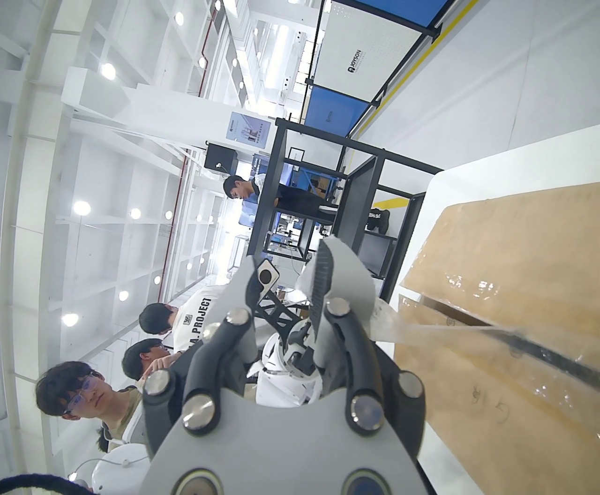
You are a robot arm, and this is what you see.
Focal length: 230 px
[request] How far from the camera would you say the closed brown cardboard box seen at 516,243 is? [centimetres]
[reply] roughly 18.3 centimetres
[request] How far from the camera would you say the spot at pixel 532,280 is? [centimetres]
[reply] roughly 16.4 centimetres
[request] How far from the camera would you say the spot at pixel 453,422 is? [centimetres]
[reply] roughly 20.2 centimetres
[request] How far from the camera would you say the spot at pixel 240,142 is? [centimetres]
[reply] roughly 340.8 centimetres
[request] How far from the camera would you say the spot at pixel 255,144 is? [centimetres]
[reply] roughly 342.6 centimetres
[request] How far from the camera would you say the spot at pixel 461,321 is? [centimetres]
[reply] roughly 22.5 centimetres
